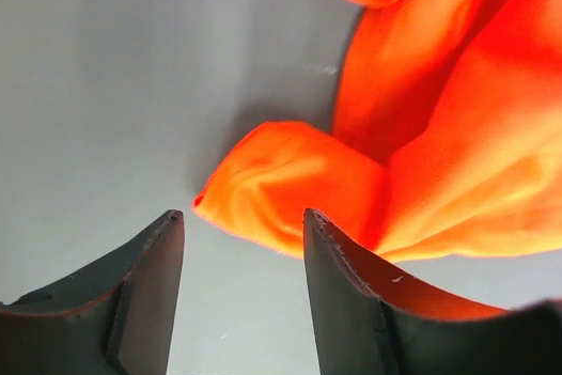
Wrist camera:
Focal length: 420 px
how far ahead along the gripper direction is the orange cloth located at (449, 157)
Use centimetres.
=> 1.4 centimetres
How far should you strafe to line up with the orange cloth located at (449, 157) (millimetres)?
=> Right by 71 millimetres
